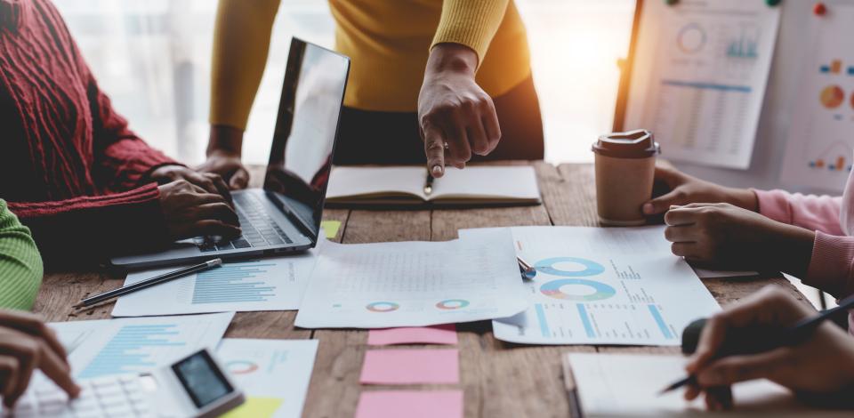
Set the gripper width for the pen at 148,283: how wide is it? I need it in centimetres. Around 0.9 centimetres, I'd say.
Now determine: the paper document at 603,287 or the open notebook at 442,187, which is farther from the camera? The open notebook is more distant.
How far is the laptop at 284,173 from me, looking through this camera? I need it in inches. 53.7 inches, roughly.
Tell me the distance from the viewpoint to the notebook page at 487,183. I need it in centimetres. Estimated at 141.0 centimetres.
